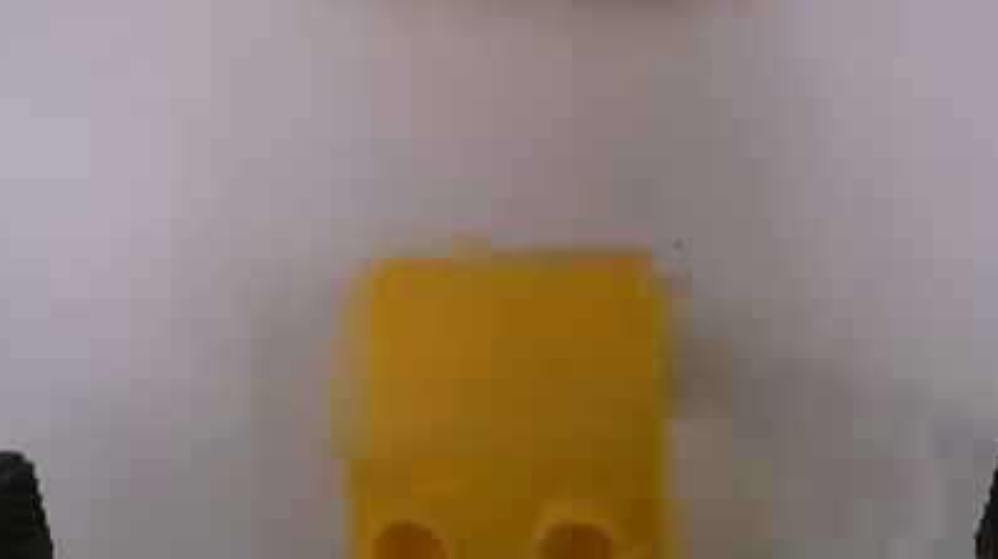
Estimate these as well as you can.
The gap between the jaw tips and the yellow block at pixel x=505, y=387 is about 0.01m.
